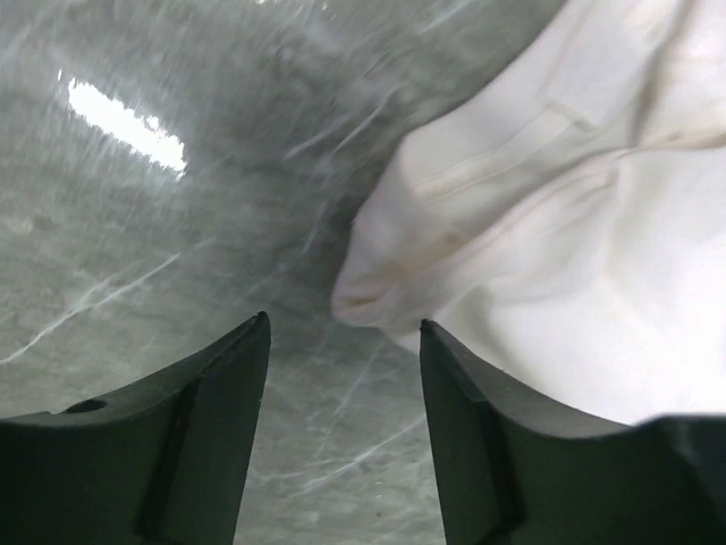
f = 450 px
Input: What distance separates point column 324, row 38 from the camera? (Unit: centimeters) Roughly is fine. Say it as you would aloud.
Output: Thirteen centimetres
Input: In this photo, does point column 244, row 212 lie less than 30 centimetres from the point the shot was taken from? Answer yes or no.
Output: Yes
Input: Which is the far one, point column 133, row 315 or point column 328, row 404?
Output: Point column 328, row 404
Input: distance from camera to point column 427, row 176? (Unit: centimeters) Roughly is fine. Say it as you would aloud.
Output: Fifteen centimetres
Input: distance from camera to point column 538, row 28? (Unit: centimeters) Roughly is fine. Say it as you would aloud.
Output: Fourteen centimetres
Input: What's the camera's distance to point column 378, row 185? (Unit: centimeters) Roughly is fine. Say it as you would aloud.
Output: Fifteen centimetres
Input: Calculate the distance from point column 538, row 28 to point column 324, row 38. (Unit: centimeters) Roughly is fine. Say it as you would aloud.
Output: Seven centimetres
